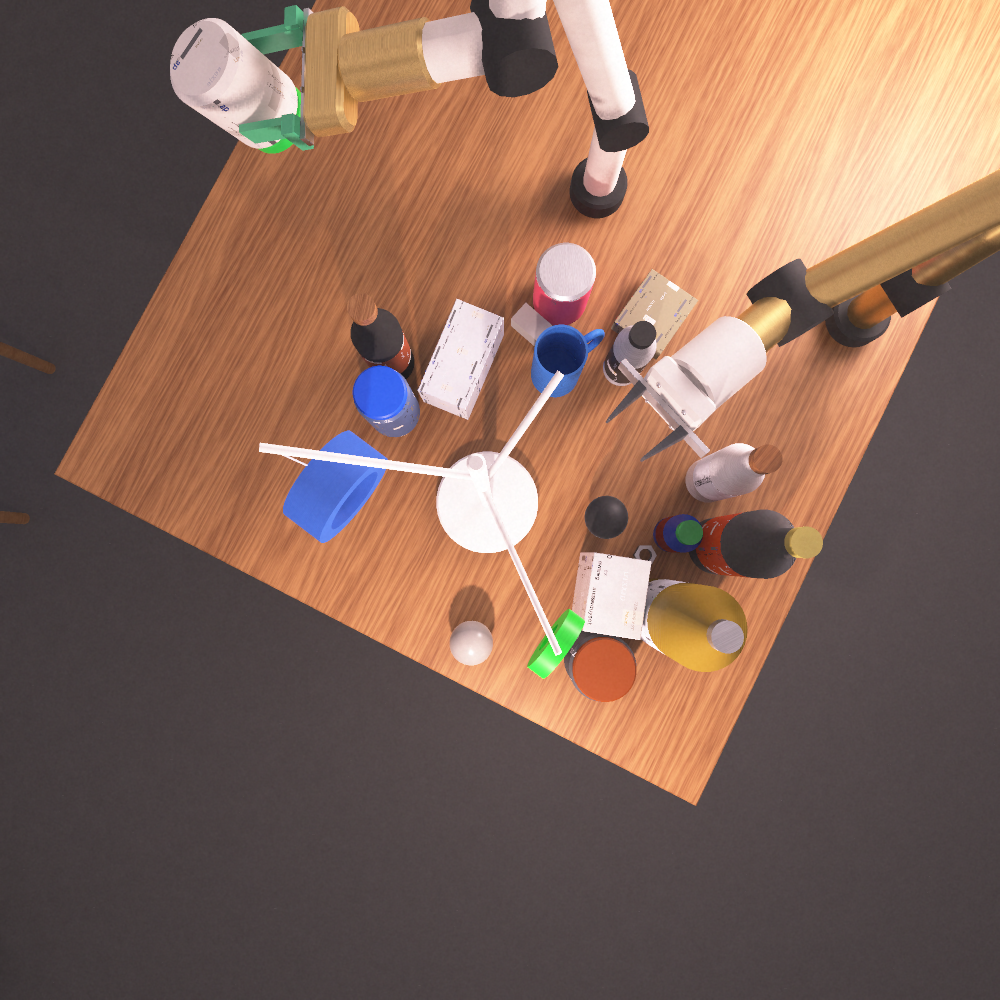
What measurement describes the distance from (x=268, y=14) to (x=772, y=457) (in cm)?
190.5

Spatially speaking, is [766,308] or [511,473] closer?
[766,308]

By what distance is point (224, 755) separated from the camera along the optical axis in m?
1.812

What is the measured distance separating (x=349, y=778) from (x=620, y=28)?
5.326 ft

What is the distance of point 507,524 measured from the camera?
3.265ft

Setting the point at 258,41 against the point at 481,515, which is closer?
the point at 258,41

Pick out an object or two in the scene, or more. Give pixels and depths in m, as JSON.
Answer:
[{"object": "box", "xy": [611, 594], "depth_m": 0.849}, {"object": "block", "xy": [529, 323], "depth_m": 0.996}]

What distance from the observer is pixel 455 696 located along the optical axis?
1821 millimetres

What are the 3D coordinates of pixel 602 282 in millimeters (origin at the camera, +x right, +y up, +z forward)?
(141, 300, 1033)

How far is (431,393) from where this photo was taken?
946 mm

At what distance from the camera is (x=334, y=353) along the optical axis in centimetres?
102.7

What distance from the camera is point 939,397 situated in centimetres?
187.0

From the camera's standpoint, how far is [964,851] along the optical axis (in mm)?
1791

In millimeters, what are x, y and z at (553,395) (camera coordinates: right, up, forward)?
(72, 141, 1010)

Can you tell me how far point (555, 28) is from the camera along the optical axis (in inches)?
41.71

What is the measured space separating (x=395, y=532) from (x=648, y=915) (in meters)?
1.317

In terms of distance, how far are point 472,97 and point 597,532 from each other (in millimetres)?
635
